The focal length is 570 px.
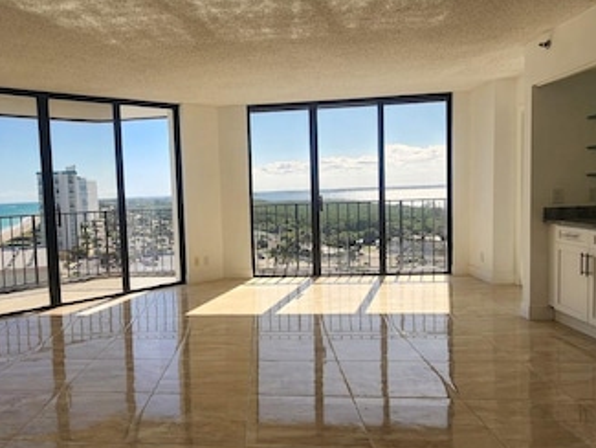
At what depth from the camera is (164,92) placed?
6384 mm

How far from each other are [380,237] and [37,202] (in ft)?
14.6

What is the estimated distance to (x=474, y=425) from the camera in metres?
3.03

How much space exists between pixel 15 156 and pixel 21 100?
677 millimetres

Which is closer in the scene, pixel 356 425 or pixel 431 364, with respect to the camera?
pixel 356 425

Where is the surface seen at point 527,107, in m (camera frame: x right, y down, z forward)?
(1.88, -0.98, 5.21)

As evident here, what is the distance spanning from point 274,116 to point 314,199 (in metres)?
1.26

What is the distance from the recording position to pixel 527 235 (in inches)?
207

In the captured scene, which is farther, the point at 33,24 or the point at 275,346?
the point at 275,346

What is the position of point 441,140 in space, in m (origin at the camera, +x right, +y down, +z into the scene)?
(1.79, -1.08, 7.82)

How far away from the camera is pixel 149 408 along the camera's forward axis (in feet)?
10.3

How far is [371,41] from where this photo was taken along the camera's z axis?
15.3 ft

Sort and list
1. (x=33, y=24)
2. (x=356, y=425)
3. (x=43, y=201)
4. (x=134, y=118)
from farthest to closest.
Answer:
(x=134, y=118) → (x=43, y=201) → (x=33, y=24) → (x=356, y=425)

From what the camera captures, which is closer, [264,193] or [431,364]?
[431,364]

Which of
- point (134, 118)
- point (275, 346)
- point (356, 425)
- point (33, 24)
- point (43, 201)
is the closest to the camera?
point (356, 425)

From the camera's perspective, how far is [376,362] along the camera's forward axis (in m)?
4.03

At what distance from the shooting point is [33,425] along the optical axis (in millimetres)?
2846

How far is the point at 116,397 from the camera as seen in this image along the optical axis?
3288 millimetres

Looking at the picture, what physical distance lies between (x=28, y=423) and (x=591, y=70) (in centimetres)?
483

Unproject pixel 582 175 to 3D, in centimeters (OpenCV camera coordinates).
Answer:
(231, -40, 520)

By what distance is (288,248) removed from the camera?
8.12 meters

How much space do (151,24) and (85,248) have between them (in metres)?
4.01

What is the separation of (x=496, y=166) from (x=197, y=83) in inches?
142
